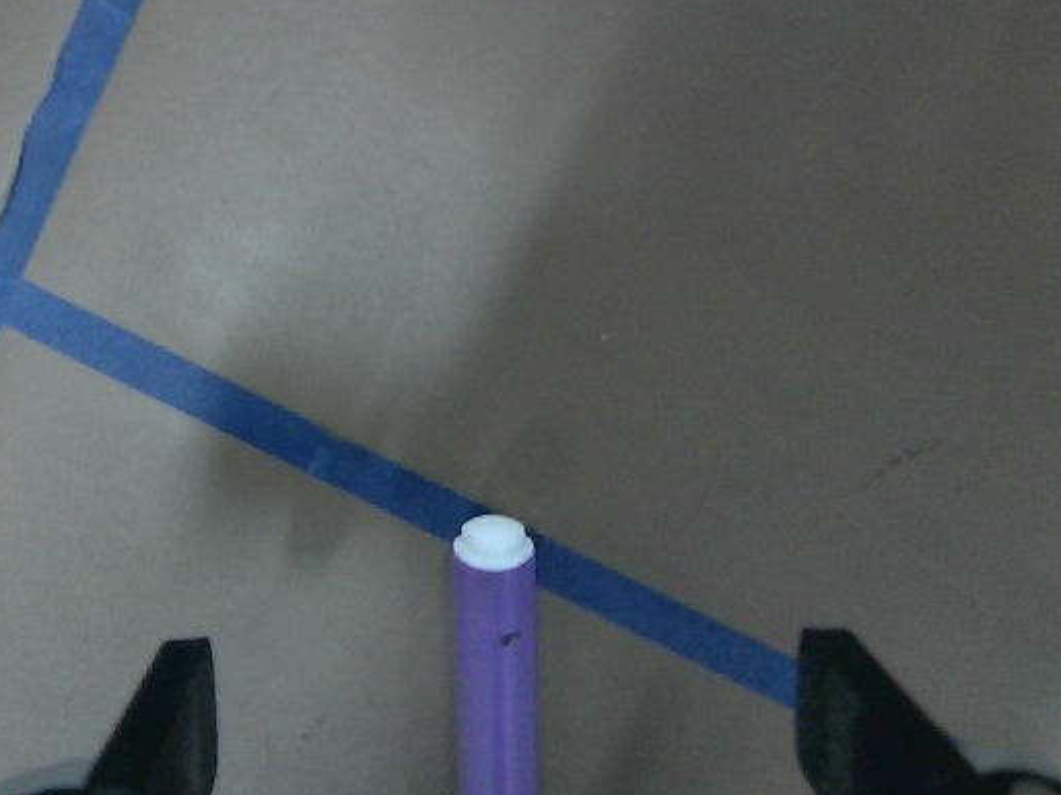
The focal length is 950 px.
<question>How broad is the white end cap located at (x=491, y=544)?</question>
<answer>1.5cm</answer>
